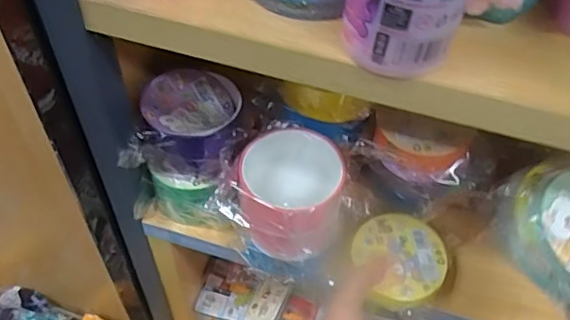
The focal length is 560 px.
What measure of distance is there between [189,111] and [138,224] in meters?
0.137

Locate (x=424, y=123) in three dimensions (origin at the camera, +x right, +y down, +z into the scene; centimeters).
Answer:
(11.6, -3.0, 46.4)

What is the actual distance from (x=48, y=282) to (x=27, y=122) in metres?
0.412

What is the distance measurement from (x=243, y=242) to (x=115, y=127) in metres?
0.147

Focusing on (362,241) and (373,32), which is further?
(362,241)

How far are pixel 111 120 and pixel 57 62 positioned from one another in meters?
0.064

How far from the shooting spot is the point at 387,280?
477mm

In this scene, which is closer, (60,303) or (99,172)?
(99,172)

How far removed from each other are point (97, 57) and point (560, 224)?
1.088ft

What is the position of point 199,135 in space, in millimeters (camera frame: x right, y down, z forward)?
(-69, -20, 451)

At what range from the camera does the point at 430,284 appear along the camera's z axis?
476 millimetres

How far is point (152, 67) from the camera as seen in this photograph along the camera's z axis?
1.685 ft

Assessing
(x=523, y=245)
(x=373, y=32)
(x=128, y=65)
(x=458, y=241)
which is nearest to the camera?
(x=373, y=32)

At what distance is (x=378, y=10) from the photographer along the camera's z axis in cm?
28.1

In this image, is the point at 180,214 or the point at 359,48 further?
the point at 180,214

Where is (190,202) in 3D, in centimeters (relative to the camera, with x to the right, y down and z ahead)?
(-8.5, 3.9, 50.3)

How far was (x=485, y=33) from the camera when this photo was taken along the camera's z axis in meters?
0.337

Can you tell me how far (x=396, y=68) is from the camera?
305 mm

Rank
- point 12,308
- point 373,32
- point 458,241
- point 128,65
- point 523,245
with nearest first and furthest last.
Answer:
point 373,32 → point 523,245 → point 128,65 → point 458,241 → point 12,308

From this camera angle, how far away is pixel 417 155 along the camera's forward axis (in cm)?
45.3

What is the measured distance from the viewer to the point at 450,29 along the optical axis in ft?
0.955

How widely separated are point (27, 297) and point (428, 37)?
2.375ft

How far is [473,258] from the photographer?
521mm
